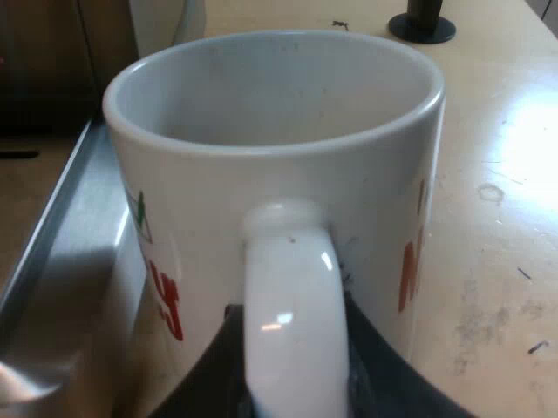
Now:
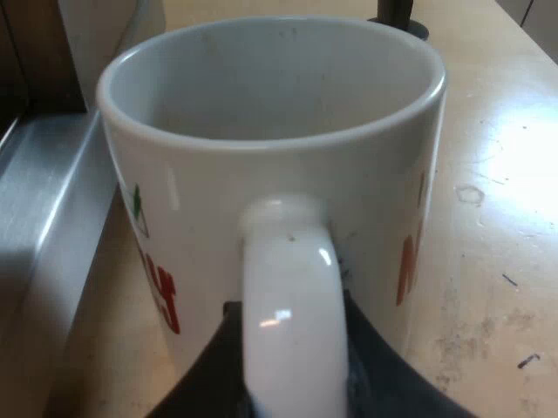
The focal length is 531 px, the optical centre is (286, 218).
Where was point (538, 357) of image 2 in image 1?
[547, 344]
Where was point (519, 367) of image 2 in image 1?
[529, 353]
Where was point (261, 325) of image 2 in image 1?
moved
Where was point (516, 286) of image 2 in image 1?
[530, 279]
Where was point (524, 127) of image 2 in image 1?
[544, 128]
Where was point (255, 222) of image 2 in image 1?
moved
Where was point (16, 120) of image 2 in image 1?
[88, 124]
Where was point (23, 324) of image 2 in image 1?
[110, 305]
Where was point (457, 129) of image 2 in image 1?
[480, 128]
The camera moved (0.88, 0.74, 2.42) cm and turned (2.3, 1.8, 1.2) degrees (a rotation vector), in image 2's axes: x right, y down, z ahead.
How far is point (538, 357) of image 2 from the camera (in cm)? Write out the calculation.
In image 1: (547, 344)
Lens distortion: small
With the camera's turn undone = (547, 344) rotated by (-2.3, -1.8, -1.2) degrees = (532, 359)
Parallax in x = 532 - 538 = -6 px, too small to triangulate
Estimated depth ~ 18.6 cm
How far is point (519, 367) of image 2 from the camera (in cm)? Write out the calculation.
In image 1: (529, 353)
Lens distortion: small
With the camera's turn undone = (529, 353) rotated by (-2.3, -1.8, -1.2) degrees = (515, 369)
Parallax in x = 515 - 519 = -4 px, too small to triangulate
Estimated depth ~ 18.3 cm
